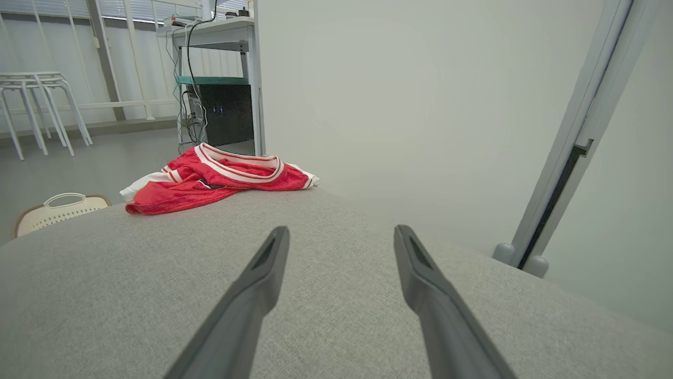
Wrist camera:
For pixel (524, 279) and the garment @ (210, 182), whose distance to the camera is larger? garment @ (210, 182)
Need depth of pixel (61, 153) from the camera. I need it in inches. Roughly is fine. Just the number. 72
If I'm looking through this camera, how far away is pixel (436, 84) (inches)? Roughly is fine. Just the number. 24
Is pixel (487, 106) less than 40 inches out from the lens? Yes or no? yes
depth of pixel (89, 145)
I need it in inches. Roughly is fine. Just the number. 79
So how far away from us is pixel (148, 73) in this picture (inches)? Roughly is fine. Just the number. 91
